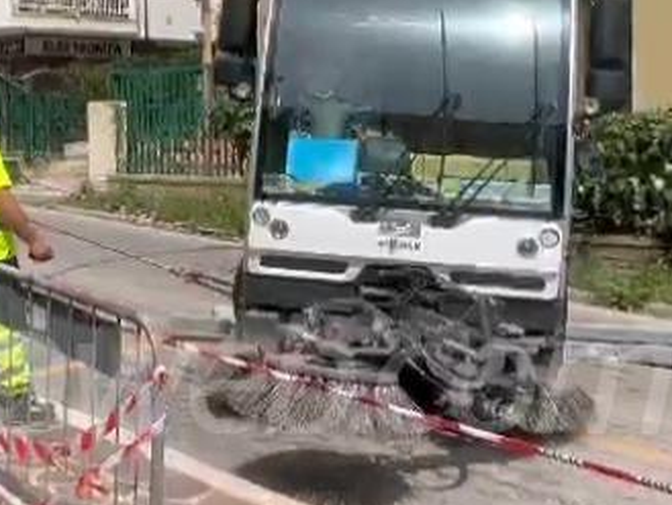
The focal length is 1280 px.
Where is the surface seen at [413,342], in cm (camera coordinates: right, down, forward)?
(34, 40, 589)

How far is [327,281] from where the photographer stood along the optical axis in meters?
6.39

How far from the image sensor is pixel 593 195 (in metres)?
12.4

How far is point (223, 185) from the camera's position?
52.5 feet

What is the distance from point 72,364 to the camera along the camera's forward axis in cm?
459

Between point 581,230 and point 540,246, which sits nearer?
point 540,246

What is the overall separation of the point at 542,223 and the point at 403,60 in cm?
107

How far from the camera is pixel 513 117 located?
6640 mm

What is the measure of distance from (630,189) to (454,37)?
5775 mm

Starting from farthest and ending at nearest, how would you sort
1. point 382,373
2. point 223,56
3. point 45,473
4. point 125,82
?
1. point 125,82
2. point 223,56
3. point 382,373
4. point 45,473

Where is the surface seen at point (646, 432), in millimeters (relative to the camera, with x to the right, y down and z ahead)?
(1555, 910, 6937)

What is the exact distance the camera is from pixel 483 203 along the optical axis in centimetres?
651

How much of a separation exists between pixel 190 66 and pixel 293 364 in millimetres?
12262

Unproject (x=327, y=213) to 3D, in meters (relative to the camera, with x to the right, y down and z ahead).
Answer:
(-0.05, -0.19, 6.46)

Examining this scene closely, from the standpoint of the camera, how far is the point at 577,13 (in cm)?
673

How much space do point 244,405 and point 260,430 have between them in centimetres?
21

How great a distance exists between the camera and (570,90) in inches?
261

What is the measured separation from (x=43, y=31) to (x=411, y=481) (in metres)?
23.8

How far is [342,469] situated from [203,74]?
1185 centimetres

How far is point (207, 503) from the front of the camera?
526 centimetres

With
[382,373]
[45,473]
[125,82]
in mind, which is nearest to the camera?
[45,473]

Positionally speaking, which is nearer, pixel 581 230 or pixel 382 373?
pixel 382 373
